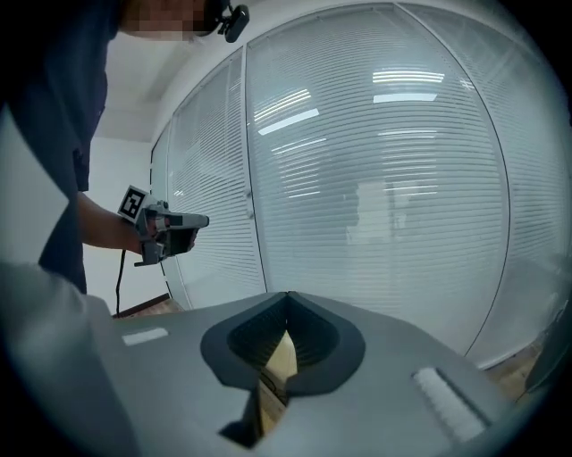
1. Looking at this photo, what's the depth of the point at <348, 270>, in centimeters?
approximately 44.4 cm
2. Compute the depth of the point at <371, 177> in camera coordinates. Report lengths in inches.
approximately 14.7 in
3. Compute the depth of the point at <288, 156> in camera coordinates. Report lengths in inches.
approximately 19.4 in
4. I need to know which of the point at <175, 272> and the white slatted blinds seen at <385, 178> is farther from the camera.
the point at <175, 272>
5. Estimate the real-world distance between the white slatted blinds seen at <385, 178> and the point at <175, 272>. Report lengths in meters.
approximately 1.942 m
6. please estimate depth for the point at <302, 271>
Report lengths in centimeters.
approximately 53.1 cm
